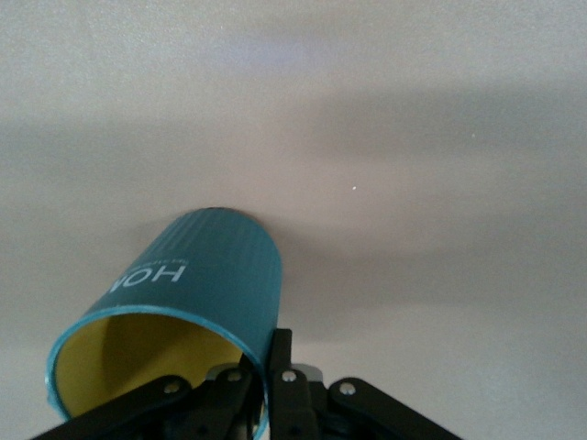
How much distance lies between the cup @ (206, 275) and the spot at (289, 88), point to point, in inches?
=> around 3.9 in
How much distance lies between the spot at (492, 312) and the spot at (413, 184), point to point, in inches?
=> around 4.0 in
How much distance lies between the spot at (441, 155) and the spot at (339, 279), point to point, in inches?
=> around 3.6 in
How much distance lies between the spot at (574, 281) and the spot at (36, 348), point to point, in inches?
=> around 14.0 in
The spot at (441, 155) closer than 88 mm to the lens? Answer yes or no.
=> no
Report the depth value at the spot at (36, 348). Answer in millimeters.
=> around 248 mm
